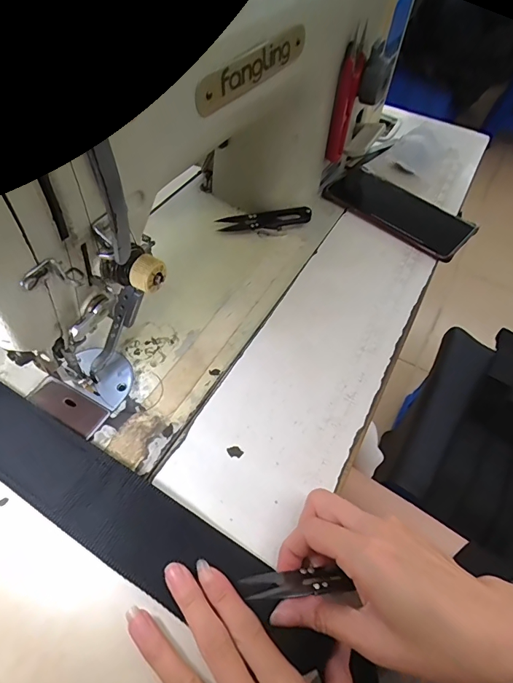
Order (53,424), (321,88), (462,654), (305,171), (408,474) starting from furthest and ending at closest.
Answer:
1. (408,474)
2. (305,171)
3. (321,88)
4. (53,424)
5. (462,654)

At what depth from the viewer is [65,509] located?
262 mm

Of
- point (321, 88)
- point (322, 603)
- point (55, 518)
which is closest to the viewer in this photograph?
point (322, 603)

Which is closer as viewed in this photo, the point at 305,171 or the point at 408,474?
the point at 305,171

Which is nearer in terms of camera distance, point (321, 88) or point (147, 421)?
point (147, 421)

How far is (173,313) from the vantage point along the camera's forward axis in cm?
37.2

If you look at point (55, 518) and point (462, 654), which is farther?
point (55, 518)

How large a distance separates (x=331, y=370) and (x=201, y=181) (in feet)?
0.93

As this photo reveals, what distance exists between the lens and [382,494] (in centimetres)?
46.9

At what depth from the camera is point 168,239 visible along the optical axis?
1.375 feet

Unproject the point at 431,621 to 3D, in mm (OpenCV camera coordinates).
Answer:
(86, 137, 201)

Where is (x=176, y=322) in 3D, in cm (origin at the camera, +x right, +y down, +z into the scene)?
(-7.1, -1.6, 36.6)

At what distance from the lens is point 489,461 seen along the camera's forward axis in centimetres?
77.6

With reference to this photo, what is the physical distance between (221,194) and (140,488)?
328 millimetres

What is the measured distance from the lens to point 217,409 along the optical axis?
1.052 feet

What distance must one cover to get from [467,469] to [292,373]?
1.967 feet

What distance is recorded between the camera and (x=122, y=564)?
0.25 m

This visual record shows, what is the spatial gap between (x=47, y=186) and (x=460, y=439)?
0.82 metres

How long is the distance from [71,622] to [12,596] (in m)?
0.04

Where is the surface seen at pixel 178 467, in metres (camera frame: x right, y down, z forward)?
(-0.055, 0.089, 0.293)

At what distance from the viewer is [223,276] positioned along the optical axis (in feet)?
1.32

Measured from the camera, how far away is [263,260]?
422mm

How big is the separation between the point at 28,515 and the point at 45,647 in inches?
3.01
